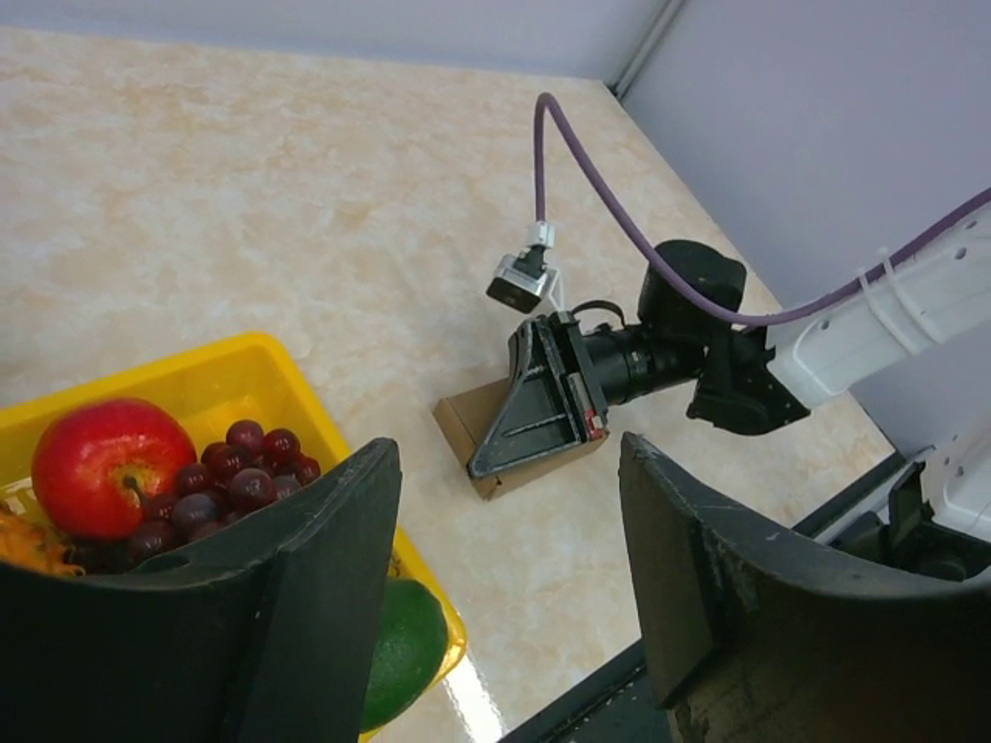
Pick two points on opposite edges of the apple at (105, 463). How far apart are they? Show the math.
Actual size ~ 5.9 cm
Edge pixels: (57, 421), (146, 499)
Apparent size = sqrt((146 - 57)**2 + (499 - 421)**2) = 118 px
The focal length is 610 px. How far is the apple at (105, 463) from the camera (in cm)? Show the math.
Depth = focal length * actual size / apparent size = 610 * 5.9 / 118 = 30.5 cm
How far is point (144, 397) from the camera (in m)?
0.363
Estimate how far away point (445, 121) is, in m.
0.734
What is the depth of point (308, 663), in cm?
8.3
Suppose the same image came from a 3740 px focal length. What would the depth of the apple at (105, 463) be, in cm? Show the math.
Depth = focal length * actual size / apparent size = 3740 * 5.9 / 118 = 187.0 cm
